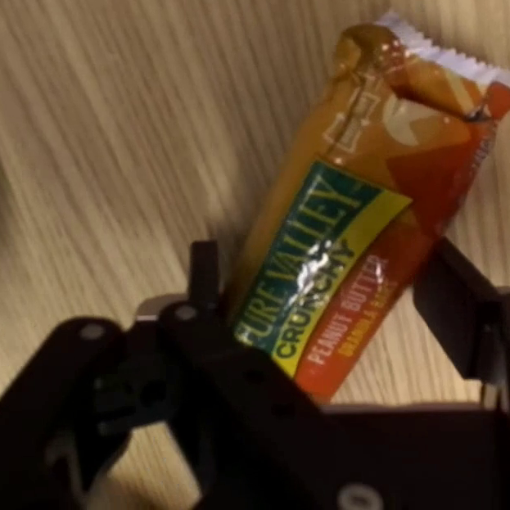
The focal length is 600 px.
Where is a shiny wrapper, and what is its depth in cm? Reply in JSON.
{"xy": [362, 191], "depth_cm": 13.7}
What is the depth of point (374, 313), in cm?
14.9
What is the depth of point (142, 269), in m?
0.174
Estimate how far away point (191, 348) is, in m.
0.106
